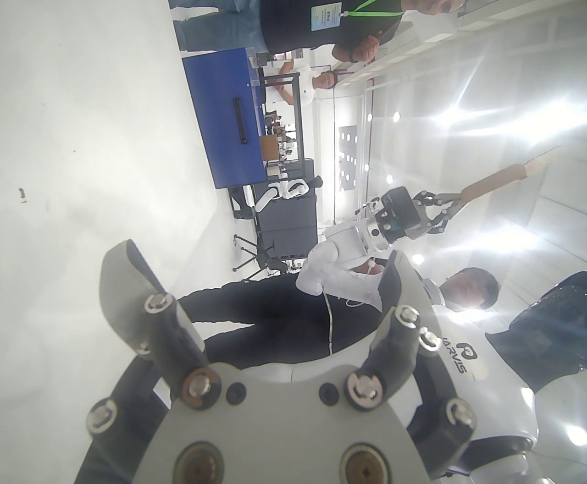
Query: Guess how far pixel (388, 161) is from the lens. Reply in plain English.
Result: Somewhere near 6.32 m.
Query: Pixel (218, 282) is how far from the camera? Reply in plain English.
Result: That's 2.47 m.
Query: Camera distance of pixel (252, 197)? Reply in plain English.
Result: 3.54 m or so.
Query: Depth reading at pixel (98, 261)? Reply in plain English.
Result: Roughly 0.23 m.
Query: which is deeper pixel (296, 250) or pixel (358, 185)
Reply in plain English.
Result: I think pixel (358, 185).
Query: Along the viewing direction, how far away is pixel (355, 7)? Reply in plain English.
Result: 0.86 m or so.
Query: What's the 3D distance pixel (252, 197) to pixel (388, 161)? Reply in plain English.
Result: That's roughly 4.78 m.
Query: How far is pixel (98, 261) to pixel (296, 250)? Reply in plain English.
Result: Roughly 4.72 m.
